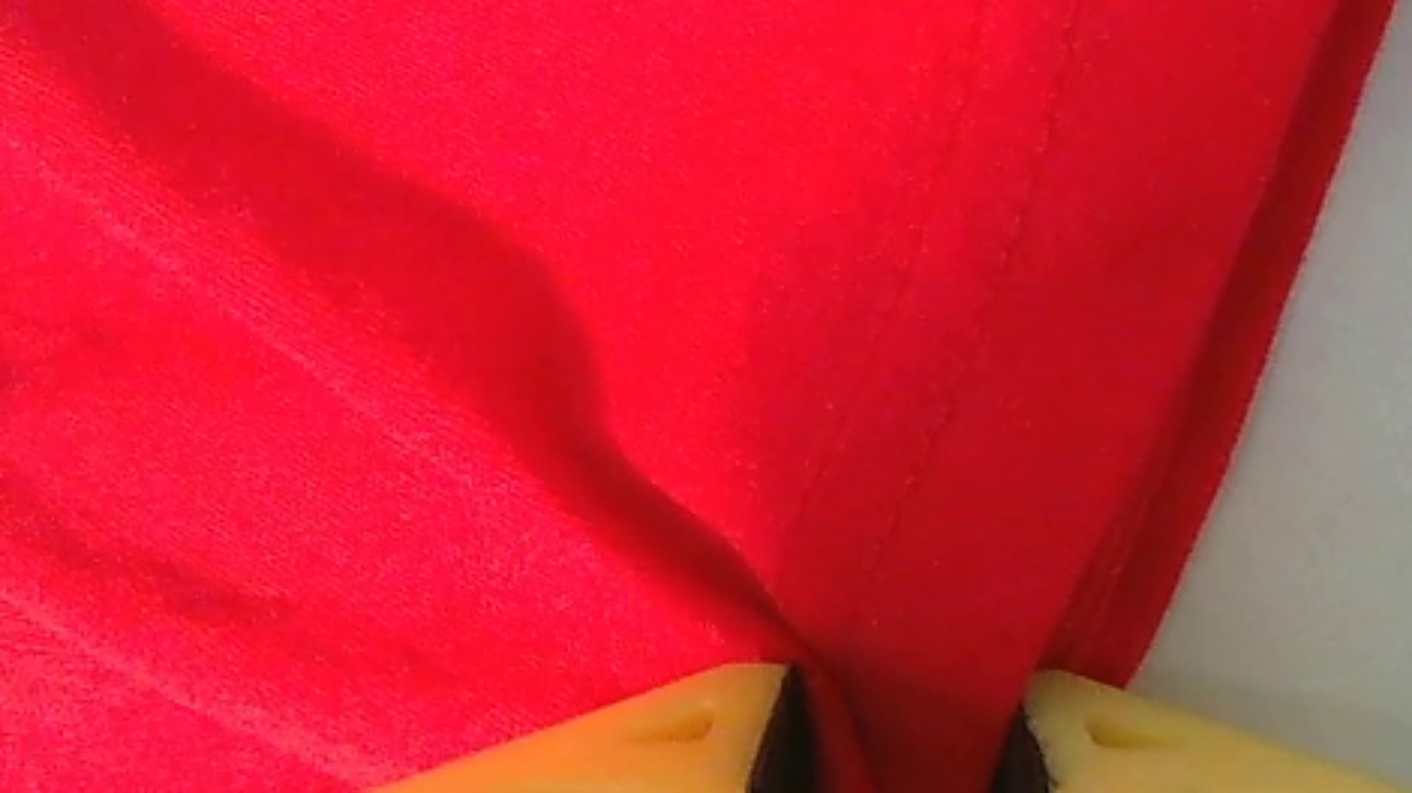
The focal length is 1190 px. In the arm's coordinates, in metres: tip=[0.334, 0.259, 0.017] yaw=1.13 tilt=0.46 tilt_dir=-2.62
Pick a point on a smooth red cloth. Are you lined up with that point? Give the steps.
Smooth red cloth: at (641, 112)
Where the gripper would land: (903, 722)
Gap right in the image ≈ -0.022 m
Gap up in the image ≈ 0.047 m
Image right, in the arm's axes = (cos(yaw), sin(yaw)) = (cos(1.13), sin(1.13)) = (0.427, 0.904)
Image up, in the arm's axes = (-sin(yaw), cos(yaw)) = (-0.904, 0.427)
Move = gap right × image right + gap up × image up = -0.022 × (0.427, 0.904) + 0.047 × (-0.904, 0.427) = (-0.052, 0.000) m
Target = tip + move = (0.334, 0.259) + (-0.052, 0.000) = (0.282, 0.259) m
Length of the move = √((-0.052)² + 0.000²) = 0.052 m
Lined up (within 0.02 m)? 0.052 ≥ 0.02, so no
